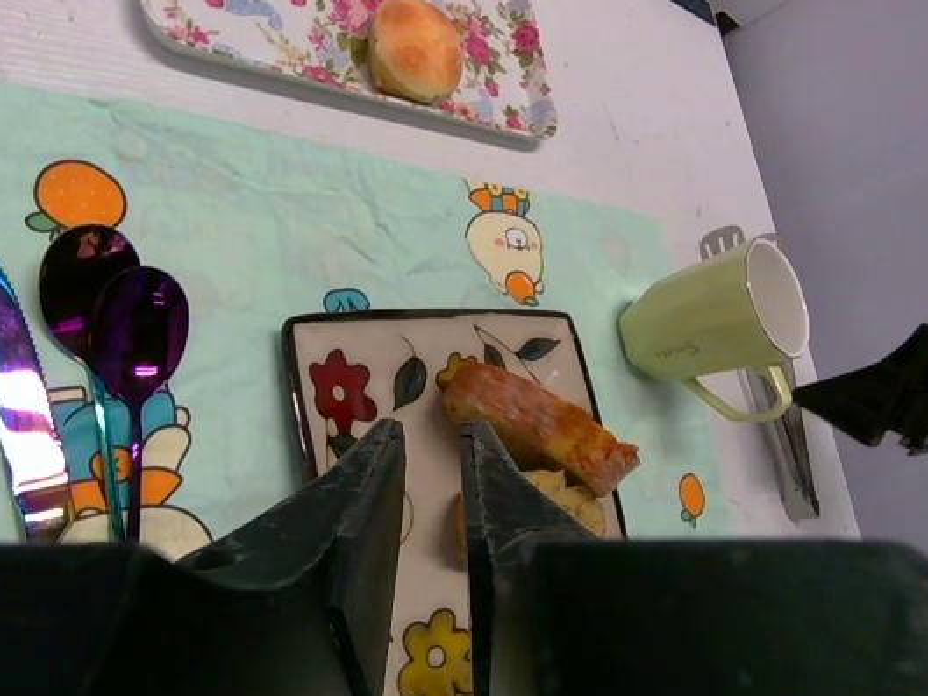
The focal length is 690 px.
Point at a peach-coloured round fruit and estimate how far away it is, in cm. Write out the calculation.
Pixel: (413, 48)
Edges: (368, 35), (464, 64)
Size in the image = √((464 - 368)² + (64 - 35)²) = 100 px
Actual size ≈ 6.2 cm
Depth = focal length × actual size / size in the image = 690 × 6.2 / 100 = 42.8 cm
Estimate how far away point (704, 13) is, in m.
0.792
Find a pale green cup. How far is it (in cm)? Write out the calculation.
Pixel: (707, 326)
Edges: (655, 378), (806, 308)
Size in the image = √((806 - 655)² + (378 - 308)²) = 166 px
Actual size ≈ 11.3 cm
Depth = focal length × actual size / size in the image = 690 × 11.3 / 166 = 47.0 cm
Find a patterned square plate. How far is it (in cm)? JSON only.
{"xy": [371, 351], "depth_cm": 35.4}
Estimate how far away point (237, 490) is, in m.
0.305
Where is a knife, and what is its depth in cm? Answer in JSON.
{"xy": [6, 397], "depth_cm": 25.8}
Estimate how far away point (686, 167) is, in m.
0.664
